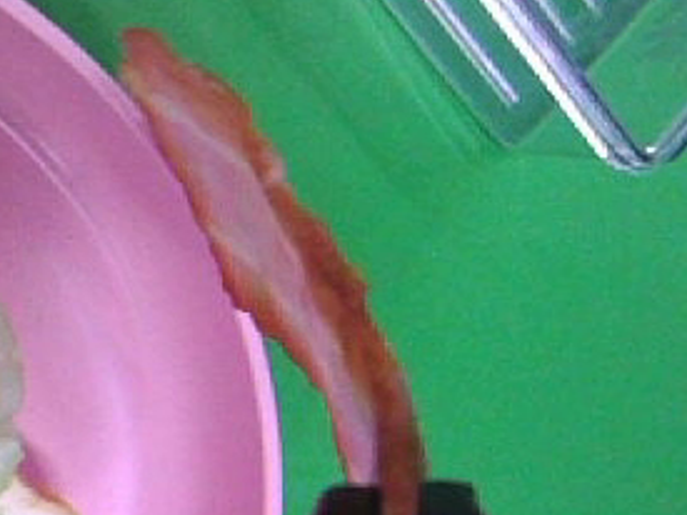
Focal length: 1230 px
How far is the spot at <123, 273> from me, looking through this camera?
Options: 23.1 cm | 15.6 cm | 10.5 cm | 34.2 cm
23.1 cm
From the camera, how far is the spot at <21, 481>?
Options: 12.3 cm | 21.3 cm | 36.8 cm | 63.7 cm
21.3 cm
Tell me how far it is between the spot at <475, 273> and the spot at <383, 121>.
Options: 4.2 cm | 1.9 cm
4.2 cm
